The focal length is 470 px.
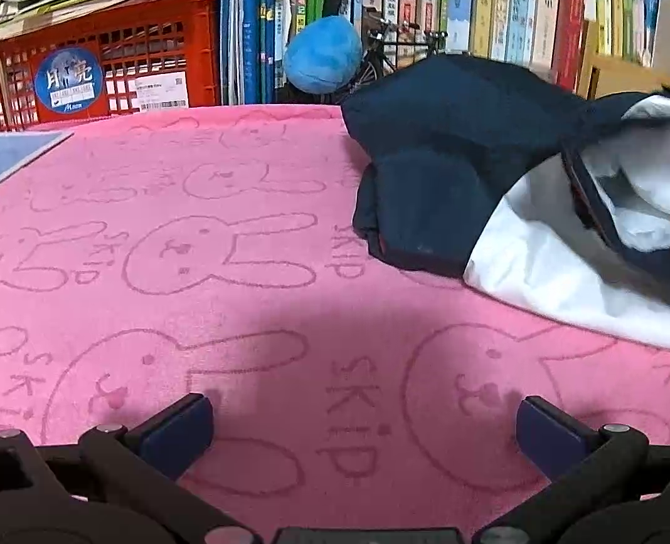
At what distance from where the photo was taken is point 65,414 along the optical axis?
0.488 feet

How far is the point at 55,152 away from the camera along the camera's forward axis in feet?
1.295

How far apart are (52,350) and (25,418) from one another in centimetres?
3.8

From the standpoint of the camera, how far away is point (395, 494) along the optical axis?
0.128 meters

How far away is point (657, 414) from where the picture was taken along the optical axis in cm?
14.3

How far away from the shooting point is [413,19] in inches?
16.46

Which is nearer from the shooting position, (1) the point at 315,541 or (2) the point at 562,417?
(1) the point at 315,541

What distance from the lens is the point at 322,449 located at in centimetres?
14.2

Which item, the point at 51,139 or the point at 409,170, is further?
the point at 51,139

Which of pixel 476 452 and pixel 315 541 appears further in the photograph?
pixel 476 452

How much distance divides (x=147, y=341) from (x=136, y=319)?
0.056ft

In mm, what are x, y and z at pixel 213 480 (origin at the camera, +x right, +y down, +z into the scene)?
(-39, 64, 132)

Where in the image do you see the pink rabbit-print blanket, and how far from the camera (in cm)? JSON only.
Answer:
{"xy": [245, 322], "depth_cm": 19.3}

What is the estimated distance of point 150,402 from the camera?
6.16 inches

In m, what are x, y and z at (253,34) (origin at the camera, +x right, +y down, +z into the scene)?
(-0.081, -0.227, 0.405)

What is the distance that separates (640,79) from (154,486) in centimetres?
51.3

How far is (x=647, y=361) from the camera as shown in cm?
16.6

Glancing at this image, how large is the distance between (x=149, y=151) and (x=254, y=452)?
0.308 meters
